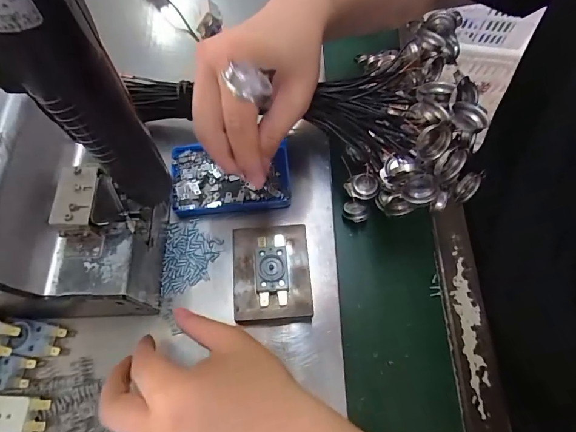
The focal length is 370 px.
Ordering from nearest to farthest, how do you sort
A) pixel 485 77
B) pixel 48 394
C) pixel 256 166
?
pixel 256 166 → pixel 48 394 → pixel 485 77

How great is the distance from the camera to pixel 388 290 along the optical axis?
358 millimetres

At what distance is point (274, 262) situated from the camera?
0.30 meters

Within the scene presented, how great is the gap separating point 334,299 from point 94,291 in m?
0.19

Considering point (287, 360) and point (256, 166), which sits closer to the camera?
point (256, 166)

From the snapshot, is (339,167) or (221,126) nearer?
(221,126)

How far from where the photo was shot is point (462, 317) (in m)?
0.34

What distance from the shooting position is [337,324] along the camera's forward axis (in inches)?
12.72

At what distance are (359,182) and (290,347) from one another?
17.1cm

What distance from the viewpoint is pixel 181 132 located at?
418 millimetres

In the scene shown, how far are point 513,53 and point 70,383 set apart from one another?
0.81m

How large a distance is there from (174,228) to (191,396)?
16.4 cm

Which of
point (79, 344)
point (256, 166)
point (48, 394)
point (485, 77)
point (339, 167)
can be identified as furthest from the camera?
point (485, 77)

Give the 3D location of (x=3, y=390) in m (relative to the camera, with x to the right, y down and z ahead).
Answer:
(-0.219, 0.134, 0.283)

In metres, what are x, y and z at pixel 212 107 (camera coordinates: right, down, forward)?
(-0.048, -0.069, 0.236)

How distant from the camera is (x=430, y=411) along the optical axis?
31.6 centimetres

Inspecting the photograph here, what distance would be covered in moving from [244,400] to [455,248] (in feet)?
0.83

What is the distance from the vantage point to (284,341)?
0.31m

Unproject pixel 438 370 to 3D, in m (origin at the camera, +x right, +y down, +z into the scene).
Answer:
(0.135, 0.138, 0.329)

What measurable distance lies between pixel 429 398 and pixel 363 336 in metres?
0.07

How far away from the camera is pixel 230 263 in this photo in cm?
33.8

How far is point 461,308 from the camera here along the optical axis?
34.8 centimetres

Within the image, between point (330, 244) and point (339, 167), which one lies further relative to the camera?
point (339, 167)
